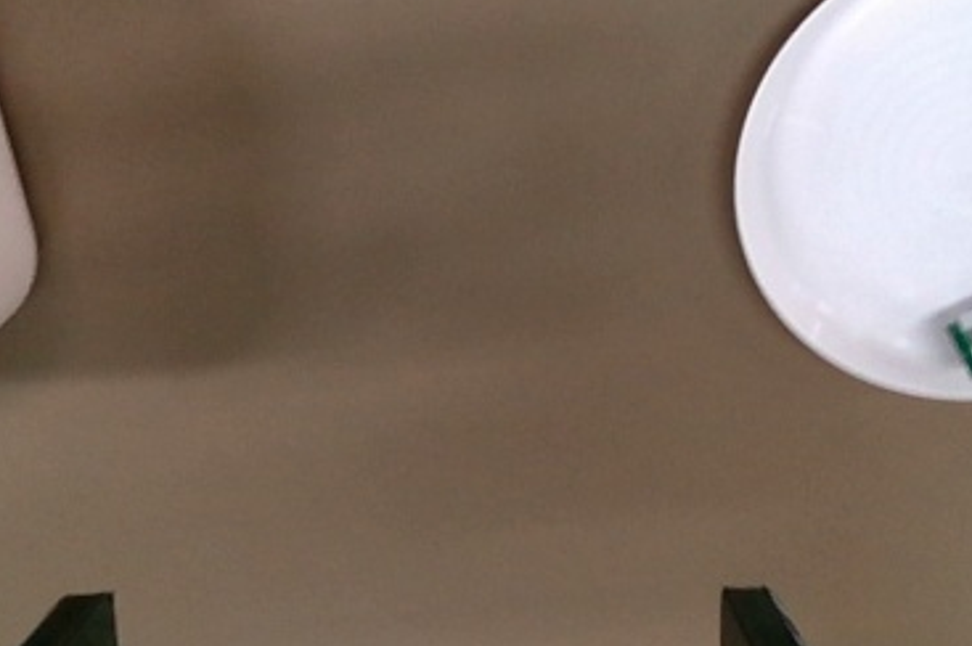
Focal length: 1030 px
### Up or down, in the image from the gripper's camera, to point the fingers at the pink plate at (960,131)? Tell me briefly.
Move the hand up.

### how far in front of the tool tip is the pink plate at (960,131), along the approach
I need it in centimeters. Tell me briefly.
Still 23.3 cm.

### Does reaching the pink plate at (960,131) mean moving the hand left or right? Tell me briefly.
I'm going with right.

